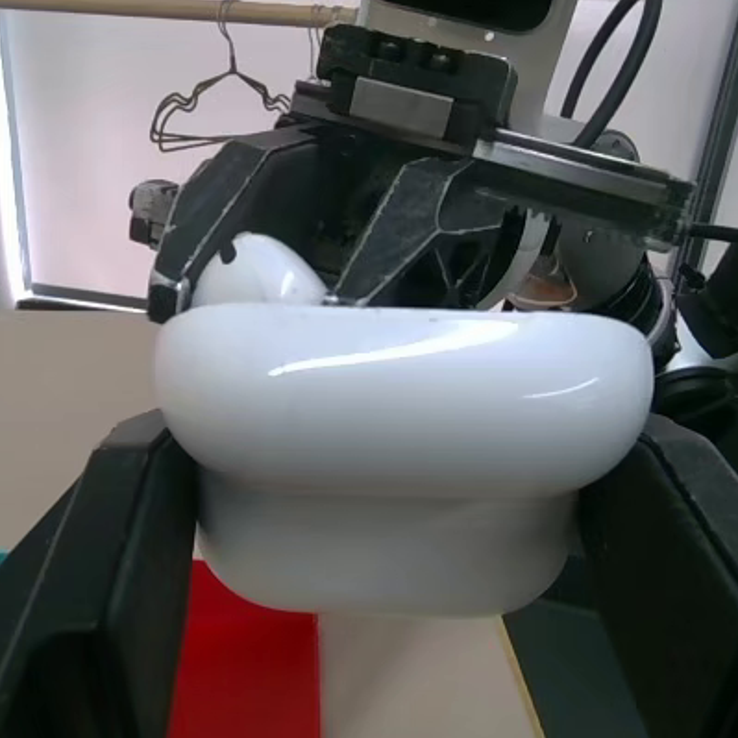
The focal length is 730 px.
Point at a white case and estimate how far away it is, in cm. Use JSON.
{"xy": [405, 446], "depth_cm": 7.5}
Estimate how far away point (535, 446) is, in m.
0.074
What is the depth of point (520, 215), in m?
0.148
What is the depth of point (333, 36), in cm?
14.9
